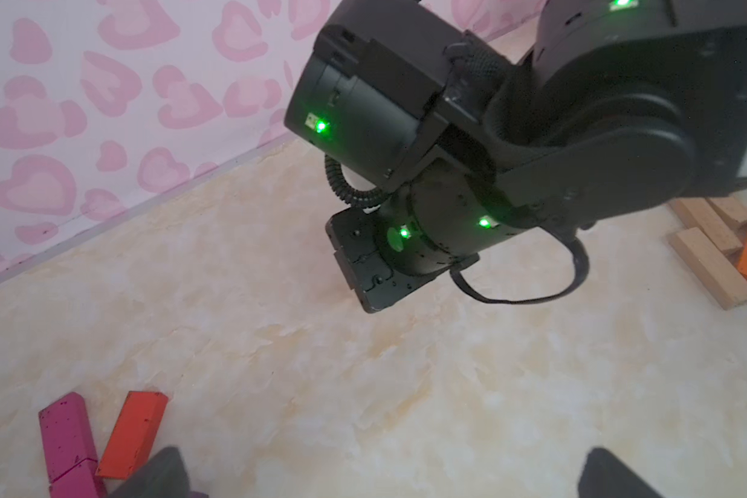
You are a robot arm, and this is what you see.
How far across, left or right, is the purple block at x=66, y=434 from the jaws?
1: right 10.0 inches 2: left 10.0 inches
2: left 10.0 inches
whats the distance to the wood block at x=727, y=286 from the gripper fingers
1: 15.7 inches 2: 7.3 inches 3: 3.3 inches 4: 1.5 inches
1: 15.7 inches
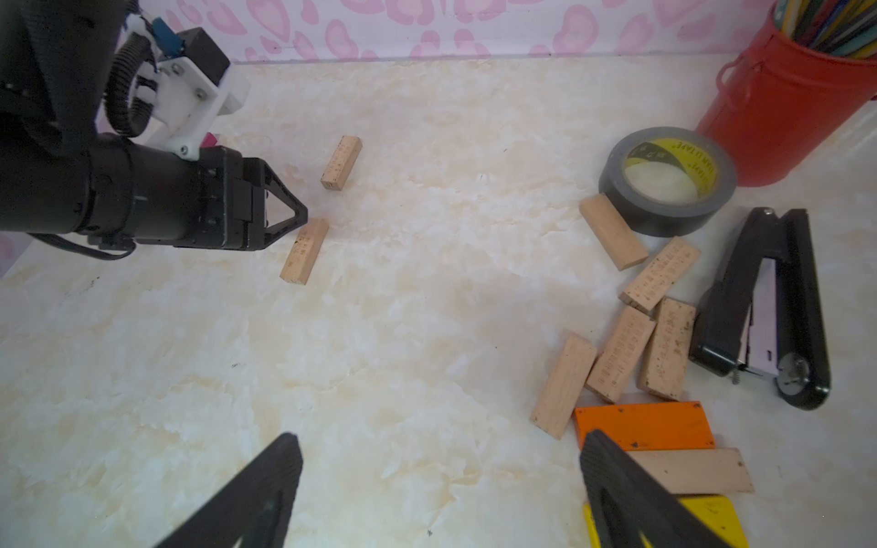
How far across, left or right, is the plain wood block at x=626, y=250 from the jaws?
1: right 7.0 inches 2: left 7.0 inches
1: right 7.0 inches
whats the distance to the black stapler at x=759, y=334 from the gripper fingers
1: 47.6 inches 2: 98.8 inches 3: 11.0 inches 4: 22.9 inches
3: 11.0 inches
